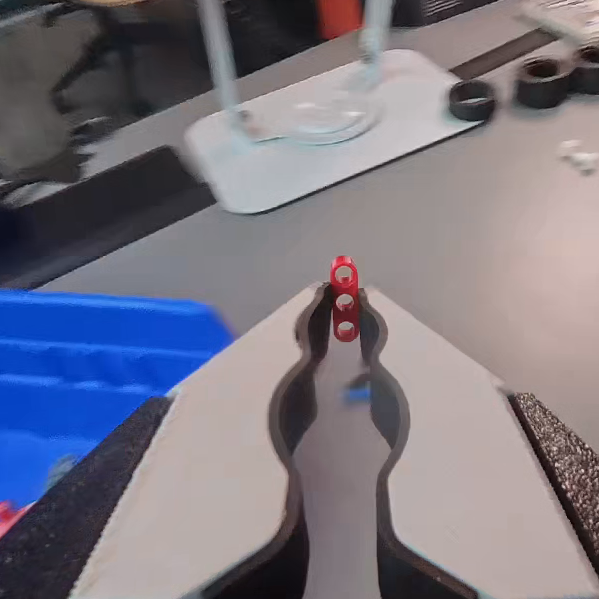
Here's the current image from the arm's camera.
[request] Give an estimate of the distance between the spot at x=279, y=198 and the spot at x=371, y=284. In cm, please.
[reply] roughly 11.6 cm
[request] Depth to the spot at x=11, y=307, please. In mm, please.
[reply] roughly 230 mm
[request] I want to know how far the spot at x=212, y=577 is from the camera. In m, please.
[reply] roughly 0.065 m
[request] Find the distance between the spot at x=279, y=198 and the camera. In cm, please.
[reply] roughly 40.8 cm
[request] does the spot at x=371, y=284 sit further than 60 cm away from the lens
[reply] no
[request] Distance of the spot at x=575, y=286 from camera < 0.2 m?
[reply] no
